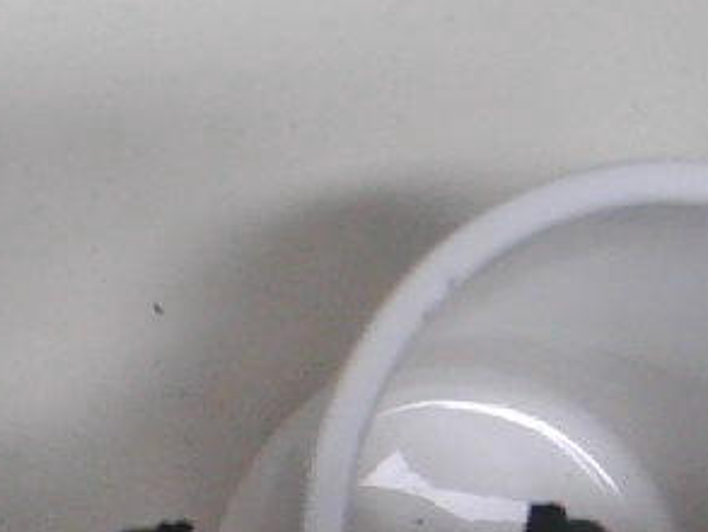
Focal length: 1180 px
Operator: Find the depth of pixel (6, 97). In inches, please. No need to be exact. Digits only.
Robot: 8
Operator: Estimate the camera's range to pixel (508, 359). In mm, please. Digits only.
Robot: 193
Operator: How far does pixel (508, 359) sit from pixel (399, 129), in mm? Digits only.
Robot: 53
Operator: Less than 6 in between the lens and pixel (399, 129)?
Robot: Nope.
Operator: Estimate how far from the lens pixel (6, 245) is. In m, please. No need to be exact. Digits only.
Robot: 0.20
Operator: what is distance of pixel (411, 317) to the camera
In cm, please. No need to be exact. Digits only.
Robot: 12
